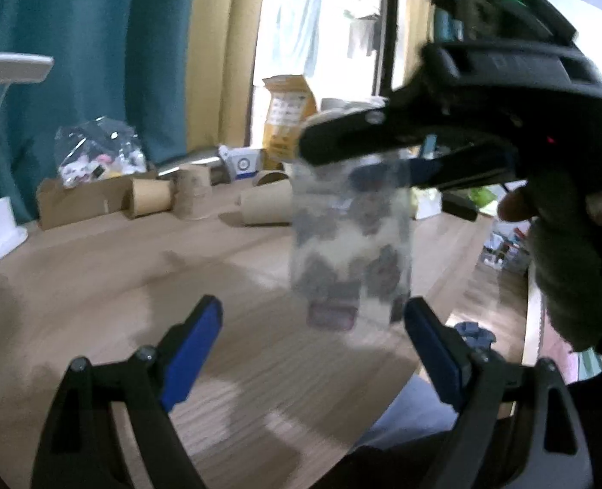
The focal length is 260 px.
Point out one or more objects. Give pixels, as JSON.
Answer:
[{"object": "cup", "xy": [352, 245]}]

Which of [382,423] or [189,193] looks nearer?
[382,423]

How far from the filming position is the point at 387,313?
111mm

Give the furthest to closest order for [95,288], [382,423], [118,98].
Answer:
[118,98], [382,423], [95,288]

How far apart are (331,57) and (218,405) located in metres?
2.049

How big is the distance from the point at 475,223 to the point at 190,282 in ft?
1.916

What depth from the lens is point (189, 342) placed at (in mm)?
87

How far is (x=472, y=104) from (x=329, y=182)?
6.7 cm

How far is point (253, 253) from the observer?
13.68 inches

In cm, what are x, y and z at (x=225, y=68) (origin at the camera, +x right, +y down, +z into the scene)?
(-17.9, -39.9, 48.9)

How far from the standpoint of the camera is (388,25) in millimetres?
984

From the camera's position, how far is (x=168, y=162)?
0.506 meters

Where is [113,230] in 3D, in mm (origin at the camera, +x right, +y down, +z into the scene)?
(-309, -18, 352)

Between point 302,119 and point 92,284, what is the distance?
1.658ft

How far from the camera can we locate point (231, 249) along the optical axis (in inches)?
13.84

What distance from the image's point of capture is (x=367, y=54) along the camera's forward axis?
1715 mm

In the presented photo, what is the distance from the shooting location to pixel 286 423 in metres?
0.152

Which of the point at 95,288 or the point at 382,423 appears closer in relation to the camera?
the point at 95,288
